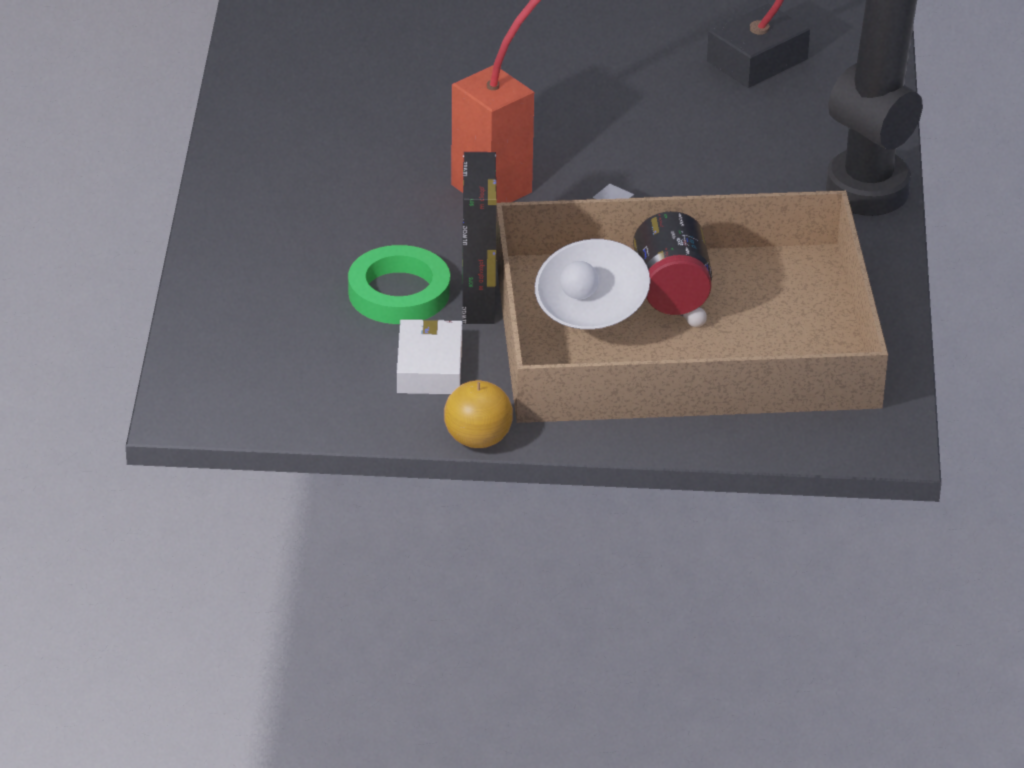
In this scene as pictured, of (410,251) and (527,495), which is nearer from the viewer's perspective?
(410,251)

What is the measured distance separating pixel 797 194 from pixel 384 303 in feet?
1.613

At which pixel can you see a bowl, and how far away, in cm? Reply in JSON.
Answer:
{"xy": [610, 292], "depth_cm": 401.9}

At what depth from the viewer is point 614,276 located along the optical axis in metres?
4.031

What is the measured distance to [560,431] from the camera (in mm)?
3907

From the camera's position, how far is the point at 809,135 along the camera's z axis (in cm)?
434.3

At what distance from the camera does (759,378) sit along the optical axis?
12.811ft

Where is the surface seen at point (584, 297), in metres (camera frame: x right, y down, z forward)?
(0.080, -0.096, 4.000)

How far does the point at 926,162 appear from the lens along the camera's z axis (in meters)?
5.786

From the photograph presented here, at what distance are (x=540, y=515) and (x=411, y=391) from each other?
1.181 m

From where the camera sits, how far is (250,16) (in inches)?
178.14

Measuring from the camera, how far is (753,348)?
13.184 feet

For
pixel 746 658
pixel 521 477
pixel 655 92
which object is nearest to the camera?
pixel 521 477

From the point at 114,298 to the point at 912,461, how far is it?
1917mm

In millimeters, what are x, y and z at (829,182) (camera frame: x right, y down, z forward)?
(371, -235, 4229)

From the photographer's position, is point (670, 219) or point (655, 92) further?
point (655, 92)

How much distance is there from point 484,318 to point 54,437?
4.416 feet

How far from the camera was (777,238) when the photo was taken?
415.9 cm
